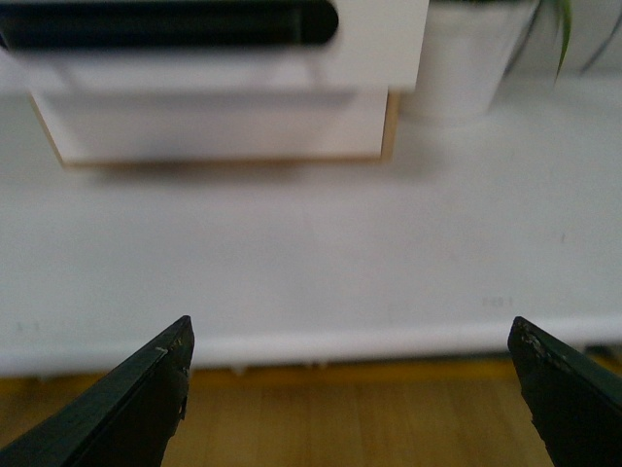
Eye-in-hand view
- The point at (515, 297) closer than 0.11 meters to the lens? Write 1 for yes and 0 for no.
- 0
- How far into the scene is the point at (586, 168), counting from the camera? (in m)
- I'd say 0.405 meters.
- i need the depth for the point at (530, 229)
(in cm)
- Depth: 32.7 centimeters.
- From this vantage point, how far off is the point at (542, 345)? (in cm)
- Looks like 8.6 centimeters.
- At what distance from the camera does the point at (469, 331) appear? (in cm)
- About 25.0 centimeters from the camera.
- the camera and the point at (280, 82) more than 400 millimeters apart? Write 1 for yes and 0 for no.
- 0
